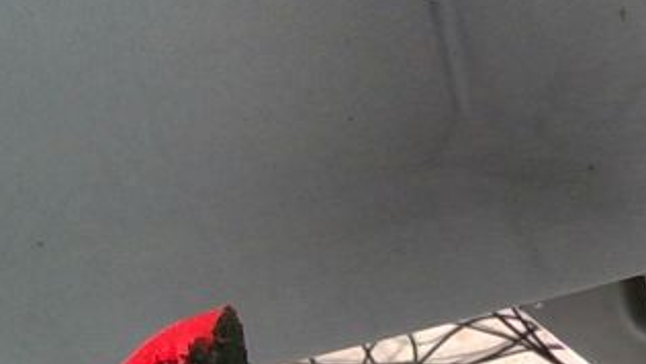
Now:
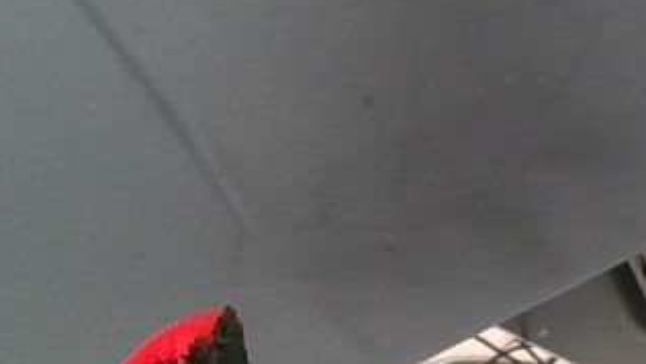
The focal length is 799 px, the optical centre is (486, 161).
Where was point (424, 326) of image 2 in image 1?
[594, 253]
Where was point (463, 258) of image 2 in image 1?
out of view
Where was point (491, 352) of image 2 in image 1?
hidden
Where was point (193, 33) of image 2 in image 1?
out of view
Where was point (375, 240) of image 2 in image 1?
[579, 156]
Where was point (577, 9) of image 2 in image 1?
out of view
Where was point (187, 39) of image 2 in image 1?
out of view
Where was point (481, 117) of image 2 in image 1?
out of view
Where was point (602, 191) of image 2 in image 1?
out of view
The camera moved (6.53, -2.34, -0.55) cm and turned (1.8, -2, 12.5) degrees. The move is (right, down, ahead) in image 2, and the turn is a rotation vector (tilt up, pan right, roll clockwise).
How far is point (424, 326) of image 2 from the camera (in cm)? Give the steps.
Match in image 1: (594, 253)
Lens distortion: small
Corrected for the turn = (594, 253) rotated by (-1.8, 2, -12.5) degrees = (643, 250)
Parallax in x = 643 - 424 = 219 px
Pixels from centre = 643 - 486 = 157 px
Depth = (focal length * move right - pixels from centre * move ahead) / parallax = (799 * 6.53 - 157 * (-0.55)) / 219 = (5217.47 - (-86.35)) / 219 = 5303.82 / 219 = 24.2 cm
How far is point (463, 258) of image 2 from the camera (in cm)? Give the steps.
Match in image 1: out of view, so can't triangulate
Estimated depth: about 23.3 cm
